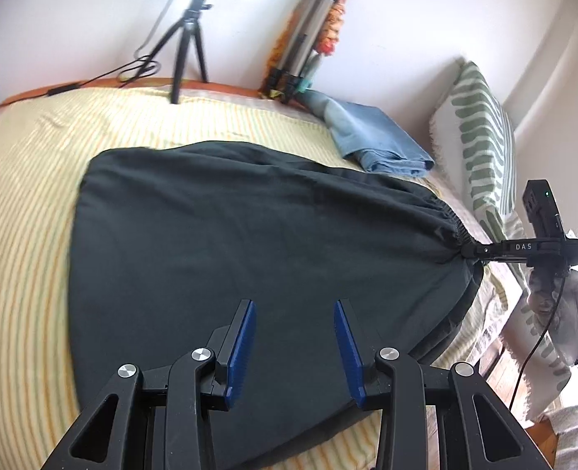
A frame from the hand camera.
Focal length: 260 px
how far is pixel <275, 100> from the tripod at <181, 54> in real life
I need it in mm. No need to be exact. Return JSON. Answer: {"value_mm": 222}
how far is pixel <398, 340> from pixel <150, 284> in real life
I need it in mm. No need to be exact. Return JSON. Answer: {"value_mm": 198}
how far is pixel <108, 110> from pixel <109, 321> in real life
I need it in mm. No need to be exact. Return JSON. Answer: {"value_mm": 319}
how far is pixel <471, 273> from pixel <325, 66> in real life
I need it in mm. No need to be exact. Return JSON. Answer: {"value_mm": 551}
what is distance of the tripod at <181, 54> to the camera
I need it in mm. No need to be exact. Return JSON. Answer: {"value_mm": 318}
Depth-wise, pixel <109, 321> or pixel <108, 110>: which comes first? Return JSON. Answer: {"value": "pixel <109, 321>"}
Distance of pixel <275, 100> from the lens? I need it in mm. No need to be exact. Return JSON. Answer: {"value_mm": 482}
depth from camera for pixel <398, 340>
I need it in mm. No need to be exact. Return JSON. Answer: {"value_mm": 188}
